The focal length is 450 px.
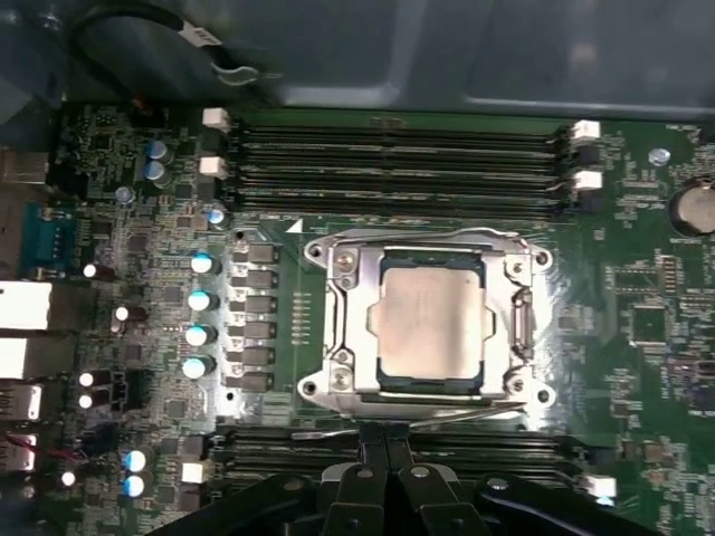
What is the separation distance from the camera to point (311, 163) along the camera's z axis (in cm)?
18.6

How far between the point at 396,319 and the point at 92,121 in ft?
0.512

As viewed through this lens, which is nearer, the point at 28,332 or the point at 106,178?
the point at 28,332

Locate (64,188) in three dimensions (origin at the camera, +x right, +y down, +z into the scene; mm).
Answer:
(-114, -33, 172)

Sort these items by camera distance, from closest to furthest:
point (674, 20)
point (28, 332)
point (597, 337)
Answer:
point (674, 20) < point (28, 332) < point (597, 337)

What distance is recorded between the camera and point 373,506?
3.70 inches

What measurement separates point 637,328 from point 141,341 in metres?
0.204

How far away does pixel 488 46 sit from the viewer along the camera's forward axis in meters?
0.149

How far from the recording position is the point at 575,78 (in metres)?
0.166

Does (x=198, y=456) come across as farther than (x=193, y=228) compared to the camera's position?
No

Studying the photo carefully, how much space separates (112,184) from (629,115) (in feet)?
0.735

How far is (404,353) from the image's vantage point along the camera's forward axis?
172mm

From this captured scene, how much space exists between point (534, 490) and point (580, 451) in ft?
0.251

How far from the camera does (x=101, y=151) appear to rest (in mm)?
189

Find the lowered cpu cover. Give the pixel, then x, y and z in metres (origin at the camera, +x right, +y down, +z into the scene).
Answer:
(348,323), at (-0.003, 0.020, 0.176)

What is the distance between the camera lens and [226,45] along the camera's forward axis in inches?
6.21

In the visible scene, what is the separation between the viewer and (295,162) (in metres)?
0.185

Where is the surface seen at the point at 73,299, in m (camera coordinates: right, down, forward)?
(-0.107, 0.010, 0.167)
